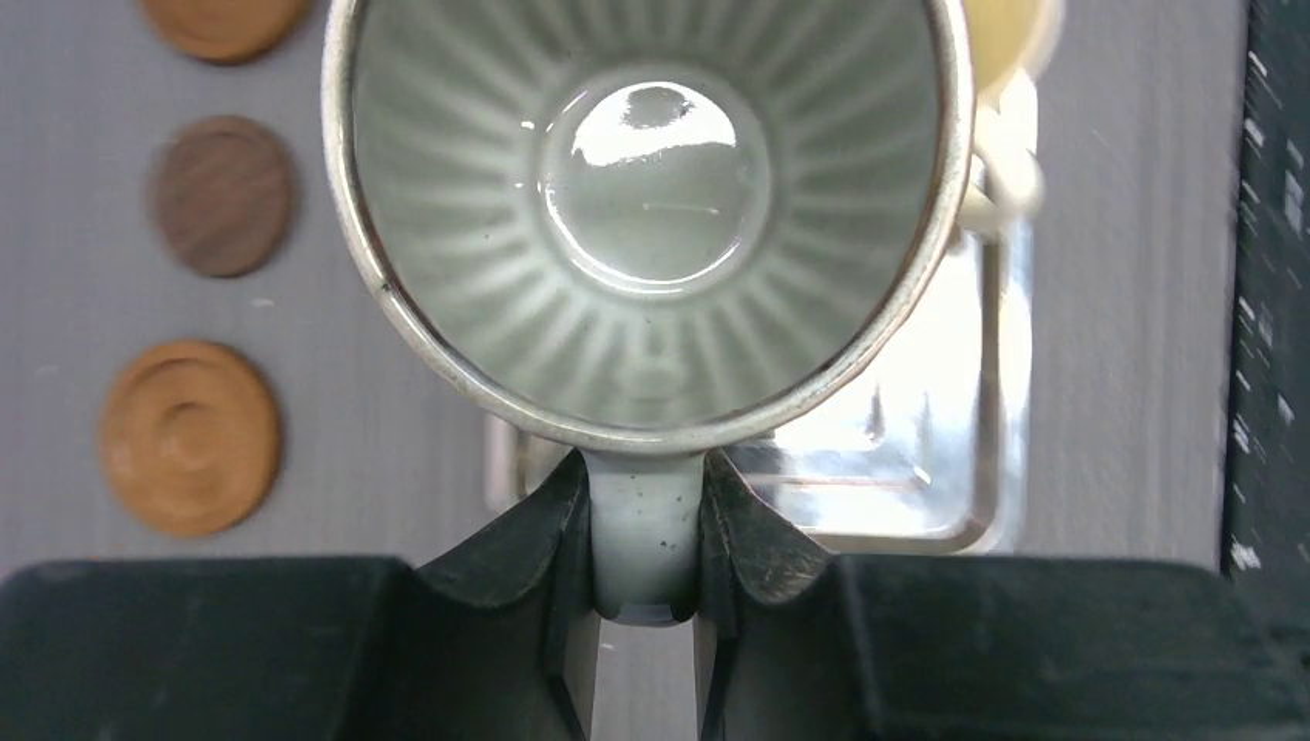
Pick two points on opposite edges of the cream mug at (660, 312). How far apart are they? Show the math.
Real span ~ 7.9 cm
Opposite edges: (385, 312), (909, 312)
Span in pixels = 909 - 385 = 524 px
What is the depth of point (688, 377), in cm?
12.5
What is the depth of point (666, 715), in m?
0.342
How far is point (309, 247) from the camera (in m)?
0.368
